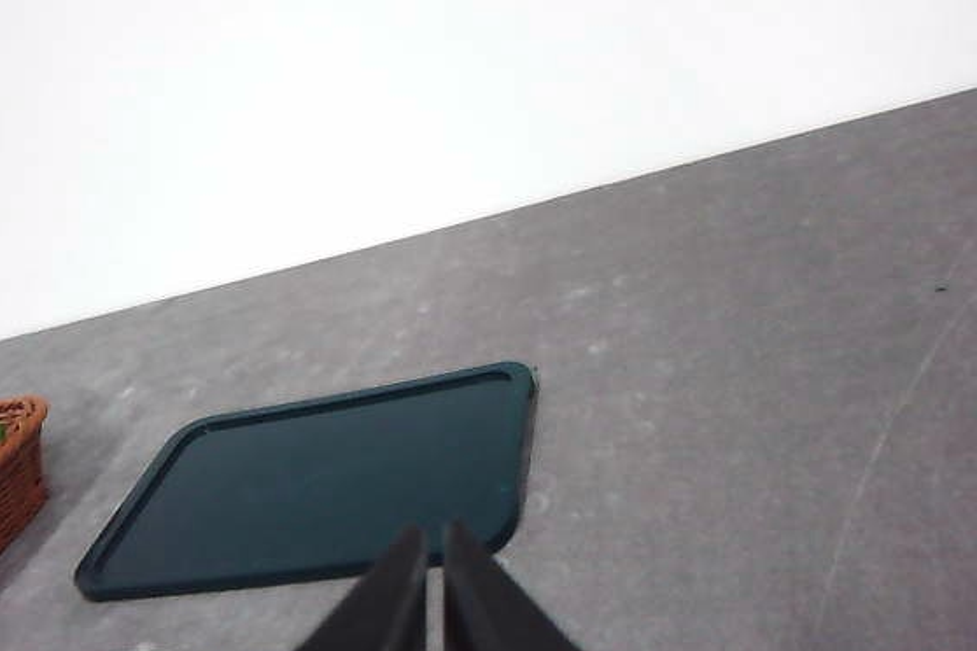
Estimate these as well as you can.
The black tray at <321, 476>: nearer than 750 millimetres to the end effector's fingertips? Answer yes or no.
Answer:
Yes.
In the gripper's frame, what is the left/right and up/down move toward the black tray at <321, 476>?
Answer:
Left: 65 millimetres / down: 162 millimetres.
